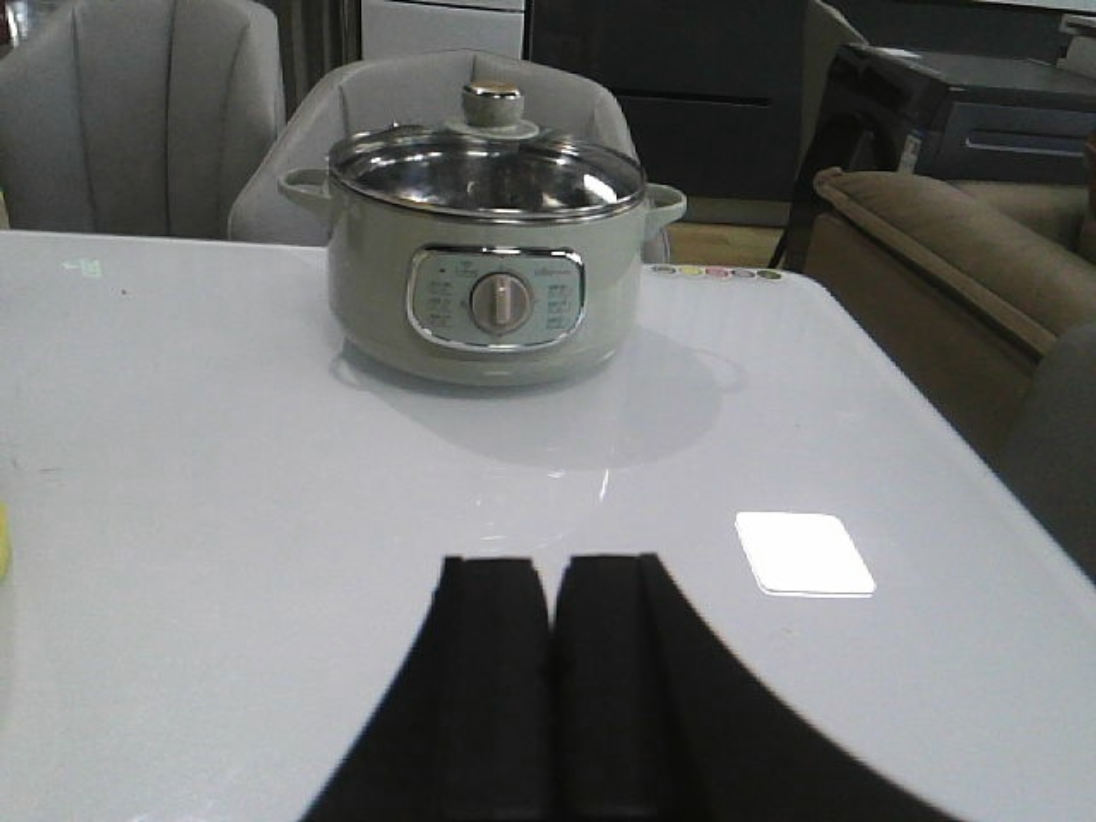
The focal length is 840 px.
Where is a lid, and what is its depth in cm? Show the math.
Position in the image: (408, 170)
Opposite edges: (329, 168), (641, 168)
Span in pixels = 641 − 329 = 312 px
Real span ≈ 23.6 cm
Depth = focal length × real span / span in pixels = 840 × 23.6 / 312 = 63.5 cm
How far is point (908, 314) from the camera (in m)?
1.413
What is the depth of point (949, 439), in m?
0.628
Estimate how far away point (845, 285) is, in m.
1.620
